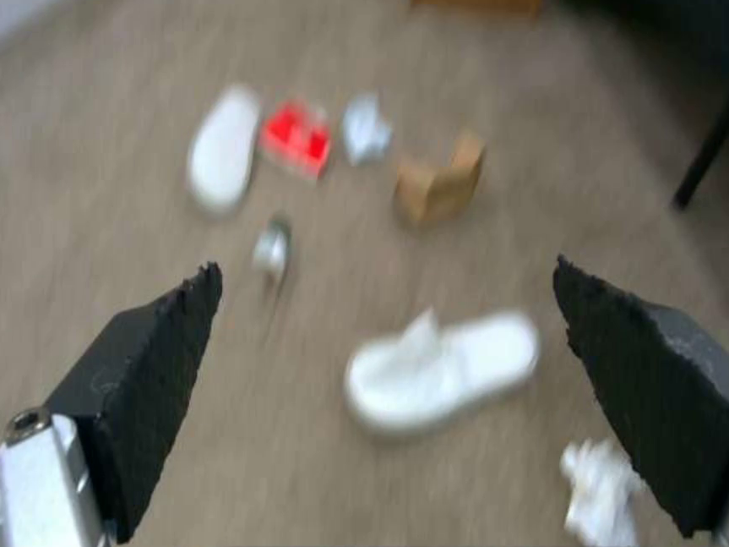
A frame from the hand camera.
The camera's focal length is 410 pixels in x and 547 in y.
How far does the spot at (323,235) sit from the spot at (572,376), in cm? 41.5 centimetres.
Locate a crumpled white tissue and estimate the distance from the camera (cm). (598,489), 46.9 centimetres
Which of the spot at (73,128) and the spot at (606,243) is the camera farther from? The spot at (73,128).
